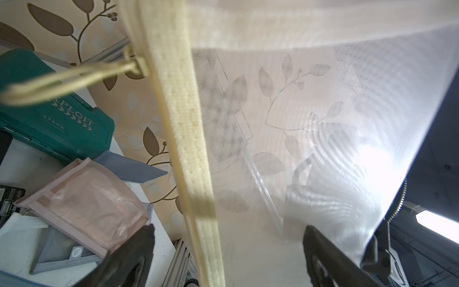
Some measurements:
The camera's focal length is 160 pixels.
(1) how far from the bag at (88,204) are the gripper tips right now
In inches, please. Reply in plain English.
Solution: roughly 14.8 in
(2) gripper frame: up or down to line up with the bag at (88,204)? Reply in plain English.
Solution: Move down.
